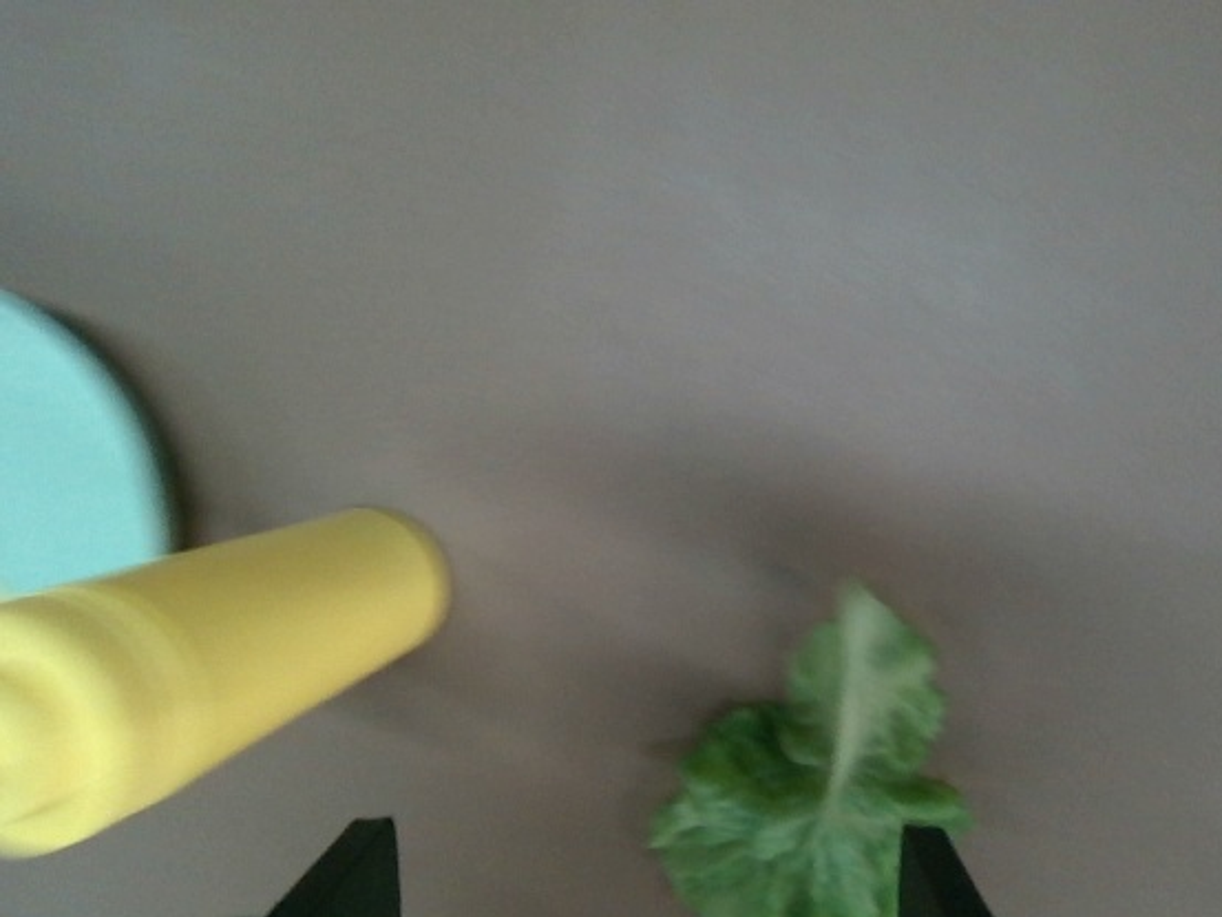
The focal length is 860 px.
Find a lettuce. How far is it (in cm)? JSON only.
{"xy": [778, 834], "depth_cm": 33.2}
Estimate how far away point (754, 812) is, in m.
0.334
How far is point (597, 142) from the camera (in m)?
0.314
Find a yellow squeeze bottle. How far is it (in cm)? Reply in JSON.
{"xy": [149, 672], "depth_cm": 21.0}
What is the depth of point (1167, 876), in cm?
33.1
